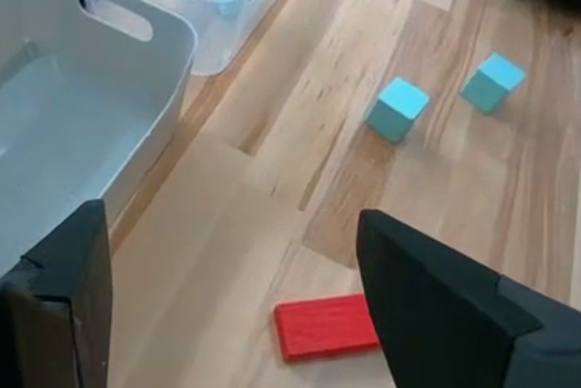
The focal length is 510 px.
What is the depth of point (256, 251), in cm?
31.1
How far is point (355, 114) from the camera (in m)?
0.383
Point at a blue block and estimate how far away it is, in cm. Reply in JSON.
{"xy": [402, 102], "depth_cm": 35.6}
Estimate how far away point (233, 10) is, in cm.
32.7
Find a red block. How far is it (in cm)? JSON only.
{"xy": [325, 329], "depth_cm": 27.6}
